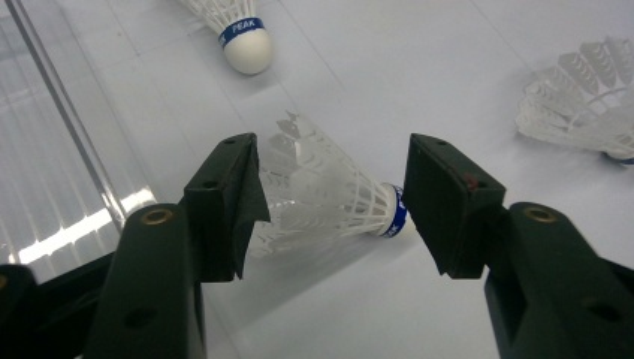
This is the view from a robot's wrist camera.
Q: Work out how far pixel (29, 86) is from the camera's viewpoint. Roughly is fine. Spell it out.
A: Seven inches.
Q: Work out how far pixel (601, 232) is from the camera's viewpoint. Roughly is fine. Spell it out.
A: Seven inches.
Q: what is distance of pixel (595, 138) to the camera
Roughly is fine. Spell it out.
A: Seven inches.
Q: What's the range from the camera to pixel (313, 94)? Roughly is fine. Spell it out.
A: Seven inches.
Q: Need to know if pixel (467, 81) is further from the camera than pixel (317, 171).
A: Yes.
